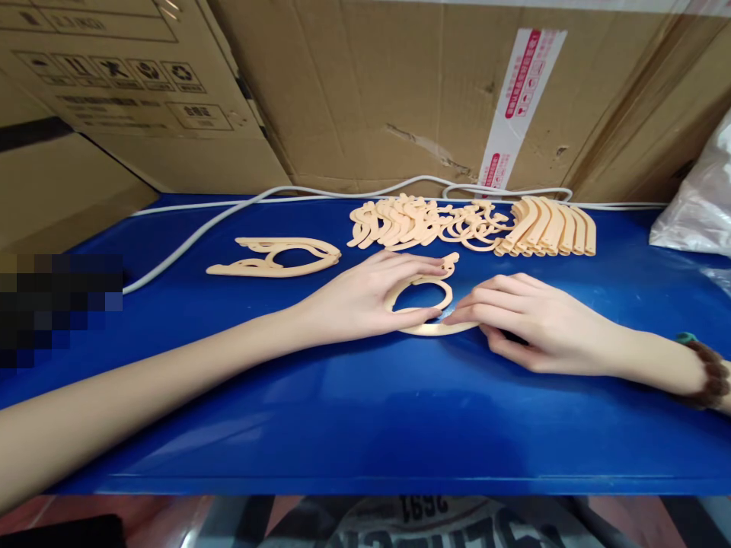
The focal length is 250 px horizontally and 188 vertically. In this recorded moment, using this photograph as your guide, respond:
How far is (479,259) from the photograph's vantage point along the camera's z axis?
0.26m

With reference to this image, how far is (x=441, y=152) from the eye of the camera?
0.31 metres

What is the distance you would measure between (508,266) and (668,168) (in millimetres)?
295

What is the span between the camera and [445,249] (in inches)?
11.23

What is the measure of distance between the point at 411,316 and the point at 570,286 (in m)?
0.18

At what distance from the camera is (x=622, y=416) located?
138 mm

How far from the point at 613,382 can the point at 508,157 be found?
0.35 metres

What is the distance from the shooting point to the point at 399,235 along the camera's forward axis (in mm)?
297

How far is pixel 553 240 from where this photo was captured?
9.36 inches

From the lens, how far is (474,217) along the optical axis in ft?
0.99

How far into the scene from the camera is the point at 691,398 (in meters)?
0.11

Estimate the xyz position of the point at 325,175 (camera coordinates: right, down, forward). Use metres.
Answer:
(-0.055, -0.195, 0.390)

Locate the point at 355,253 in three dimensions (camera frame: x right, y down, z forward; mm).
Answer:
(-9, -33, 301)

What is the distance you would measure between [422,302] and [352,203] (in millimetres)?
237

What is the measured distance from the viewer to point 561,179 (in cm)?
30.3

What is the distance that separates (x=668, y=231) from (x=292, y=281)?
1.570 ft

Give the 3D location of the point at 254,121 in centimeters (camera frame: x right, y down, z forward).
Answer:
(-12.0, -22.9, 31.6)
